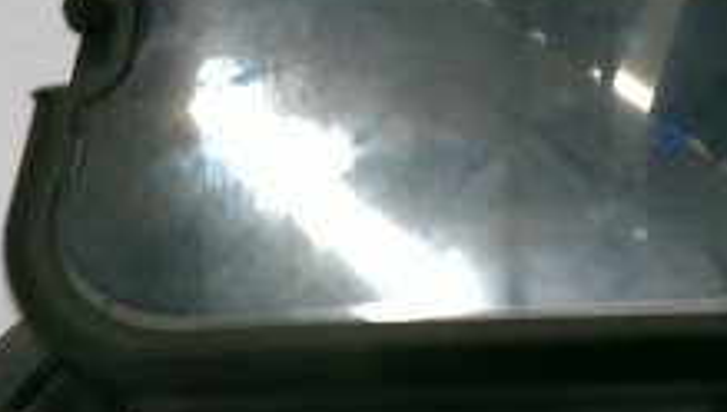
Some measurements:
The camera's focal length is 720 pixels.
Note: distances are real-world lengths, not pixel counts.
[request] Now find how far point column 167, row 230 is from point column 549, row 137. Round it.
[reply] 4 cm
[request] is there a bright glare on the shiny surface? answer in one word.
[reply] yes
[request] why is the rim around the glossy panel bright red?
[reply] the rim isn't bright red, it's a dark blackish colour.
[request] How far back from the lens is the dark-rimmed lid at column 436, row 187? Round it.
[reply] 6 cm
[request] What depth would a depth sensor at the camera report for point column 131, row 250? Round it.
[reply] 6 cm
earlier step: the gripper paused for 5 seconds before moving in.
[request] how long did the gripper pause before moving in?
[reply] it paused for 5 seconds.
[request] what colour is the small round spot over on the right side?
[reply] the small round spot is blue.
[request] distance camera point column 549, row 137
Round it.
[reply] 7 cm
